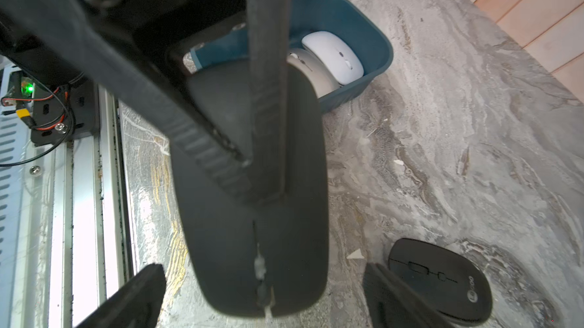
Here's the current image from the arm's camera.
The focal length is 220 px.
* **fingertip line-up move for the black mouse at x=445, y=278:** 6.7 inches to the right, then 4.3 inches down
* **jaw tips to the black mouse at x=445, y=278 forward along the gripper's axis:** 3.0 inches
